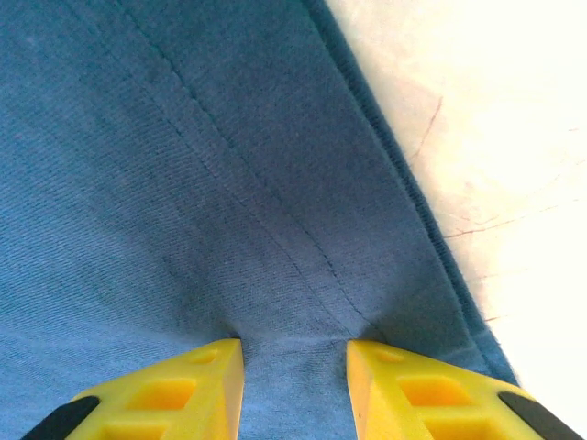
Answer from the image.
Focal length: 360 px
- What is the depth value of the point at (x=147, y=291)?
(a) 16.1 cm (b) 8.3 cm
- (b) 8.3 cm
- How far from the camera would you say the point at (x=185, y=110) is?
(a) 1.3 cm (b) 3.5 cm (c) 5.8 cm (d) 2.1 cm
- (c) 5.8 cm
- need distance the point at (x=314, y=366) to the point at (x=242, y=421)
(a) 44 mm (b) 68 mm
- (a) 44 mm
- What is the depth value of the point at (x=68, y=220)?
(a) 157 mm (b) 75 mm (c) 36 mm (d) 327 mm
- (b) 75 mm
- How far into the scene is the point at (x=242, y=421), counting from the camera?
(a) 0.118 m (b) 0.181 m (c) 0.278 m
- (a) 0.118 m
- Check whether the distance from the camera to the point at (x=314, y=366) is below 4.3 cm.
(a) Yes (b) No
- (b) No
